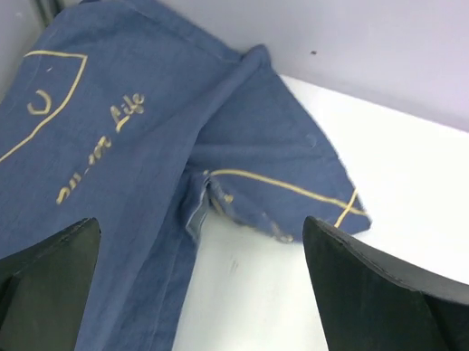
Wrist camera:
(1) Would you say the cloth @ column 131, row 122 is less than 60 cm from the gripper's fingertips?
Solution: Yes
